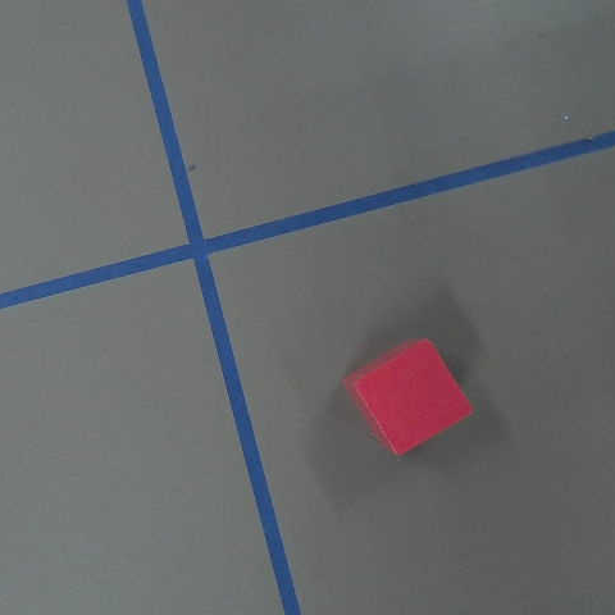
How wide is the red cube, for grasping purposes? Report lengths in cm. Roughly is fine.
5
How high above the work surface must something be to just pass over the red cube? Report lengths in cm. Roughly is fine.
5
